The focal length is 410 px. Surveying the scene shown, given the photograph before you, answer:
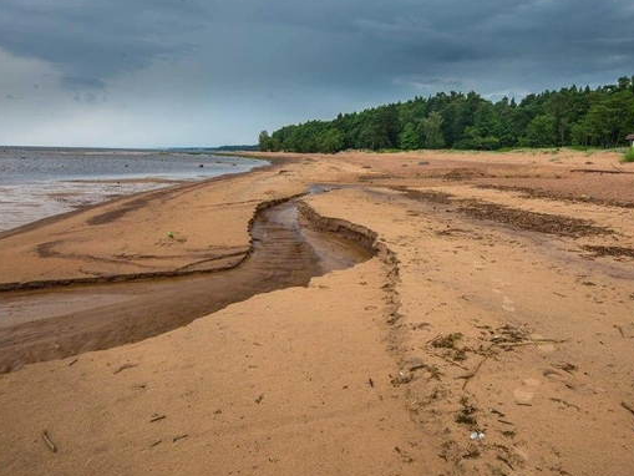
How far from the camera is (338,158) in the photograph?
58.3 meters

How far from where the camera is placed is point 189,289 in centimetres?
637

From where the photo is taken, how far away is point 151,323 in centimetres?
509

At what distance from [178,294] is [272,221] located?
251 inches

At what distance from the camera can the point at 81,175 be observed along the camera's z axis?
3331 cm

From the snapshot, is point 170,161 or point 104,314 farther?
point 170,161

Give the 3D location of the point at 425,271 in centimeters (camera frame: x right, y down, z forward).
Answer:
(155, 47, 578)

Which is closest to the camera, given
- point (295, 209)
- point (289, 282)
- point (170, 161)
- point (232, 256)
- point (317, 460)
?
point (317, 460)

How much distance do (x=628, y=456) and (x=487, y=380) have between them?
3.08 feet

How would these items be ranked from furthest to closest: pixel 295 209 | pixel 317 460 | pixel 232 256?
1. pixel 295 209
2. pixel 232 256
3. pixel 317 460

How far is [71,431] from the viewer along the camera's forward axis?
115 inches

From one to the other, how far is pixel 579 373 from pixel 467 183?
1786cm

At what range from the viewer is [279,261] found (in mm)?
7904

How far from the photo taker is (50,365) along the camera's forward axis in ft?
13.0

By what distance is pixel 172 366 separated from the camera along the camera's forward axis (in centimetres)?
371

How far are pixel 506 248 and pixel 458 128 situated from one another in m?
75.5

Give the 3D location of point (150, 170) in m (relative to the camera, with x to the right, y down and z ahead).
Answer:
(-16.54, -6.79, 42.13)

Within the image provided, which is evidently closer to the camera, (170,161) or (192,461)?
(192,461)

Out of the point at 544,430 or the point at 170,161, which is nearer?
the point at 544,430

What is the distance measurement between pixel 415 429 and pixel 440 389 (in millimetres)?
446

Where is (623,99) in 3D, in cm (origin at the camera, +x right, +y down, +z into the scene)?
(3859, -1749, 4929)

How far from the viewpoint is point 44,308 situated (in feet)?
19.2

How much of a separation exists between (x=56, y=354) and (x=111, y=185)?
23000 millimetres
